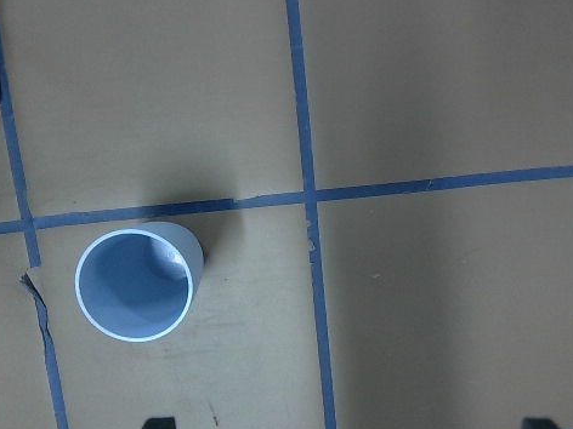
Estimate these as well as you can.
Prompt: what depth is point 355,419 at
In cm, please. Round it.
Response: 50 cm

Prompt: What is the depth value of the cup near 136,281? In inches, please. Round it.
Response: 18 in

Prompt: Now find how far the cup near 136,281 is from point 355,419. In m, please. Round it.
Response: 0.23 m

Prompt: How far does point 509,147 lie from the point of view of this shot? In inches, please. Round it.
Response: 18 in

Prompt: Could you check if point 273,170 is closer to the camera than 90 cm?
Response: Yes

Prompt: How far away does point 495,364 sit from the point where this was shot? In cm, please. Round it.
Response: 49 cm

